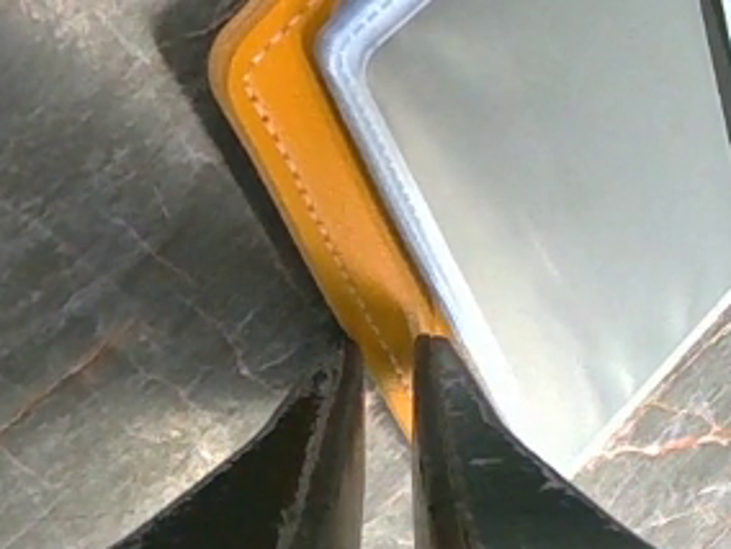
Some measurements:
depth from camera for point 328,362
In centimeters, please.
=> About 13.2 cm.
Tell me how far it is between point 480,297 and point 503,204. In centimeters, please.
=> Somewhere around 1.4 cm.
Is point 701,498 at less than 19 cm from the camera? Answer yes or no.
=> No.
